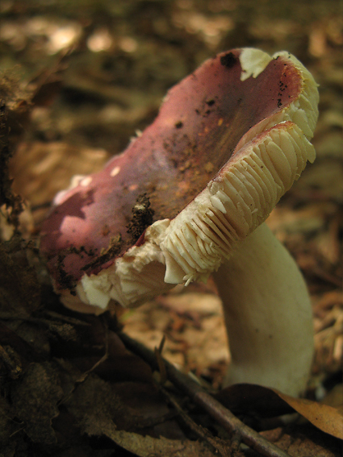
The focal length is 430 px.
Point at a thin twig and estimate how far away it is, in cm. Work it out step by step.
Position in the image: (195, 425)
Edge pixels: (159, 388), (227, 456)
Size in pixels = √((227 − 159)² + (456 − 388)²) = 96 px
Real size ≈ 1.9 cm
Depth = focal length × real size / size in pixels = 430 × 1.9 / 96 = 8.5 cm
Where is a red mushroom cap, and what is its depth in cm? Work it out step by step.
Position in the image: (183, 168)
Edge pixels: (52, 276), (304, 68)
Size in pixels = √((304 − 52)² + (276 − 68)²) = 327 px
Real size ≈ 7.4 cm
Depth = focal length × real size / size in pixels = 430 × 7.4 / 327 = 9.7 cm
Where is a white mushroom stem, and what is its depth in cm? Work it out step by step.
Position in the image: (267, 315)
Edge pixels: (254, 231), (282, 391)
Size in pixels = √((282 − 254)² + (391 − 231)²) = 162 px
Real size ≈ 4.0 cm
Depth = focal length × real size / size in pixels = 430 × 4.0 / 162 = 10.6 cm
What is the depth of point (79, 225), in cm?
9.9
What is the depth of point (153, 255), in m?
0.079
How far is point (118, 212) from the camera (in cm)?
9.9
